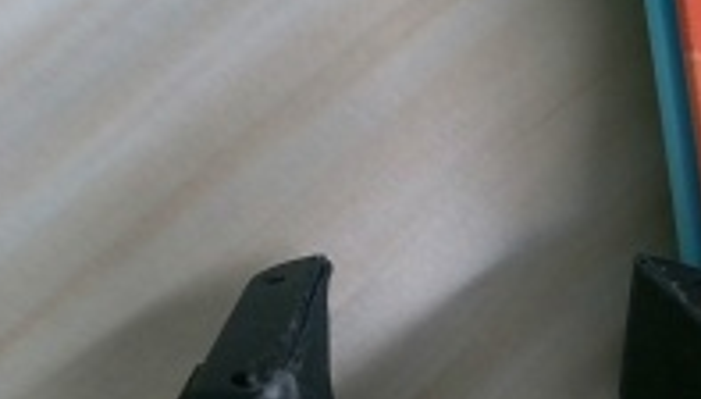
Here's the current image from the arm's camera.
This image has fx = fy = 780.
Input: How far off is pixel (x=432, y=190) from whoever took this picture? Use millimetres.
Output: Roughly 125 millimetres from the viewpoint.
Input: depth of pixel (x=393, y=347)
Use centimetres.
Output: It's about 12.1 centimetres away.
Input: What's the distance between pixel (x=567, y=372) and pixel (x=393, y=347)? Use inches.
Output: 1.2 inches
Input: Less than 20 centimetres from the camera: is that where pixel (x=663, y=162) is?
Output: yes
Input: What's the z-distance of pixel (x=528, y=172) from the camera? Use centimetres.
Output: Around 12.8 centimetres.
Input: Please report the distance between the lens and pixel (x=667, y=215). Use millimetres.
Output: That's 130 millimetres.
